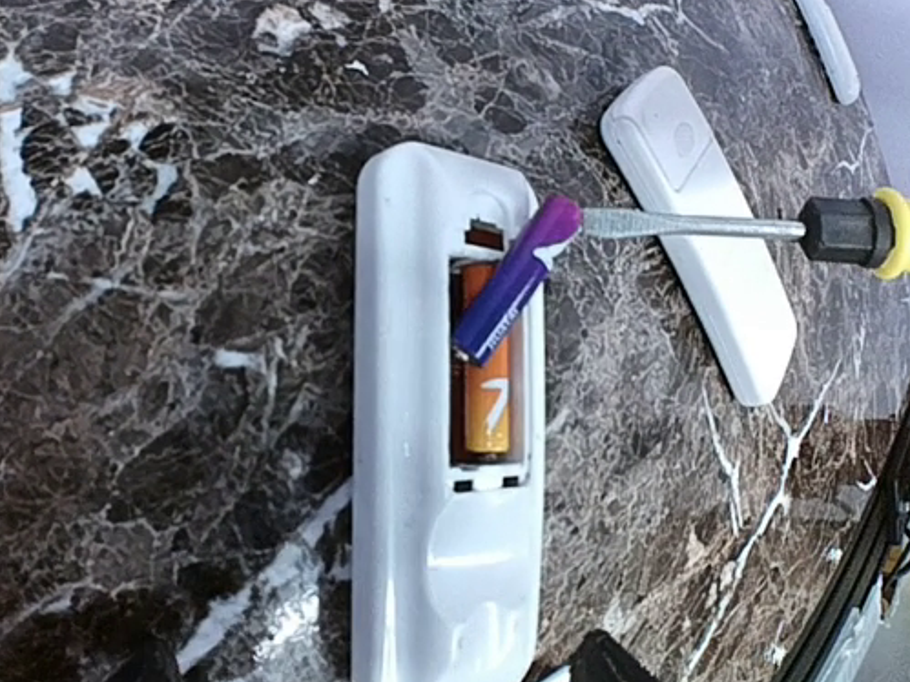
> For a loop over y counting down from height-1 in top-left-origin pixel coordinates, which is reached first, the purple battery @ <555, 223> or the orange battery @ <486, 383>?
the orange battery
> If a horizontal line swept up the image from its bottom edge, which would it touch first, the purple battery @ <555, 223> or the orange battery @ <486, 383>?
the orange battery
